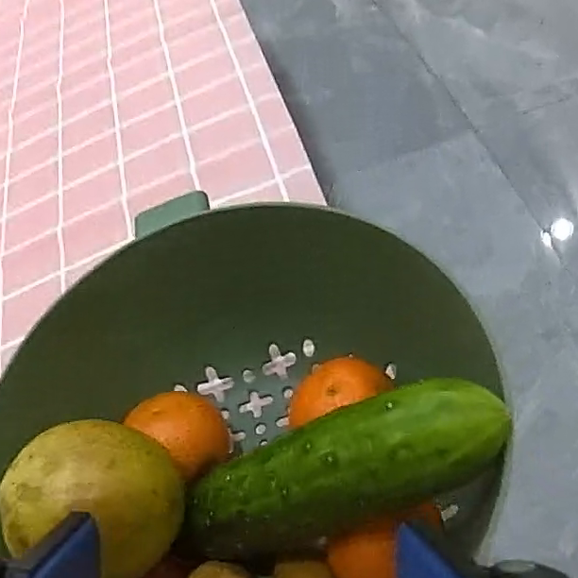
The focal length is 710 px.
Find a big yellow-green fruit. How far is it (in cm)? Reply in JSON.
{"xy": [105, 469], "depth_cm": 23.9}
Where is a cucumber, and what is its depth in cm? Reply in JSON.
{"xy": [399, 449], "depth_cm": 19.4}
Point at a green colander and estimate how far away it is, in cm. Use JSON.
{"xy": [225, 303], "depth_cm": 31.0}
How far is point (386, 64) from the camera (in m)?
1.028
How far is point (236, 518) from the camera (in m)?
0.239
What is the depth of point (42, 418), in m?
0.283
